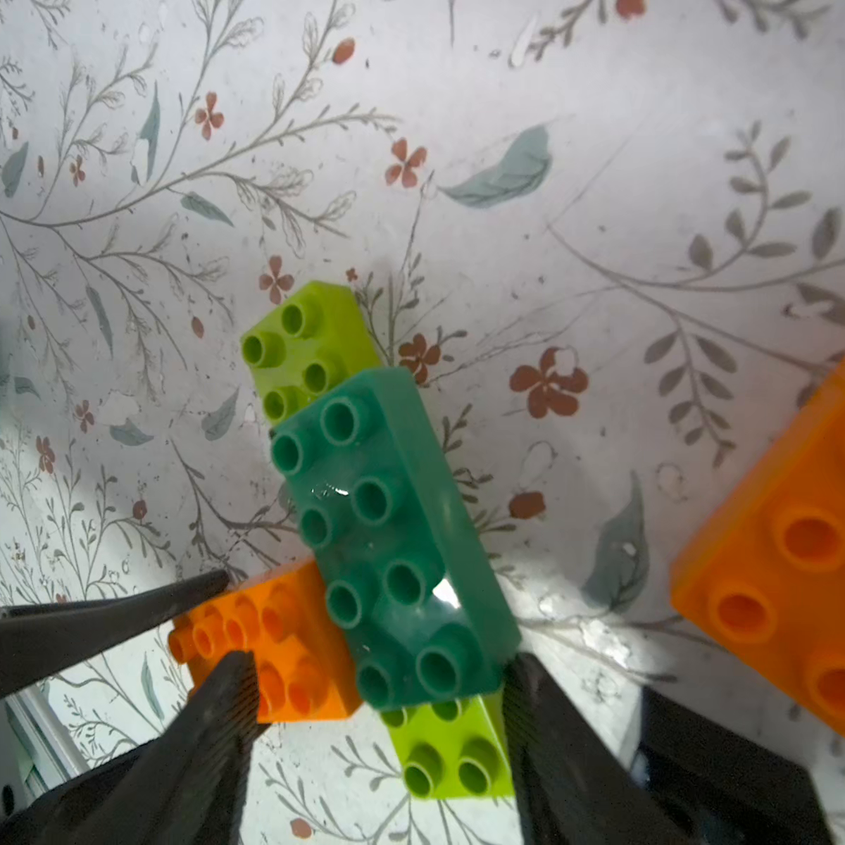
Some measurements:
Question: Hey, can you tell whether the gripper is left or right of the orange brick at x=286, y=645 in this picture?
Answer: right

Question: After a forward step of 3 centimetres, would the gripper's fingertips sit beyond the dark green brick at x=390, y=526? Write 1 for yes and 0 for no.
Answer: 1

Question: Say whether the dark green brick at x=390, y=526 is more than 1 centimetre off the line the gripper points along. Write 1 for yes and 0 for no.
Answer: 1

